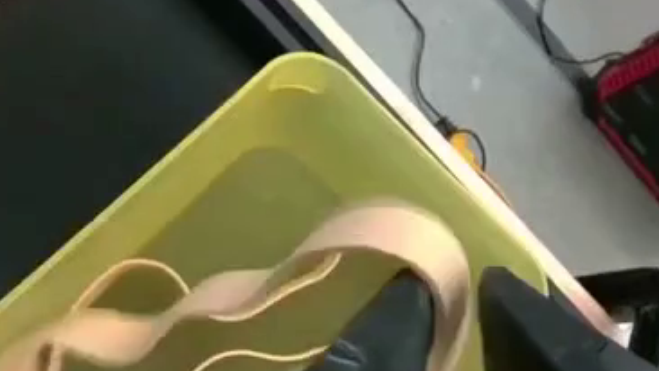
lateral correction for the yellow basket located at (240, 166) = Left 77 millimeters
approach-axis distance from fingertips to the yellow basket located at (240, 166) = 125 millimeters
